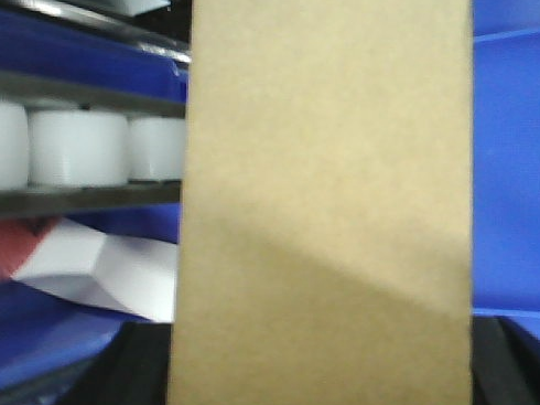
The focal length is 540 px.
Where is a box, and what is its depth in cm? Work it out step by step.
Pixel: (326, 202)
Edges: (182, 224), (471, 225)
Size in pixels = √((471 − 182)² + (225 − 224)²) = 289 px
True size ≈ 4.5 cm
Depth = focal length × true size ÷ size in pixels = 540 × 4.5 ÷ 289 = 8.4 cm
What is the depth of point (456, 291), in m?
0.084
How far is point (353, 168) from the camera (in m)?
0.084
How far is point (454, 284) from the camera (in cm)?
8.4
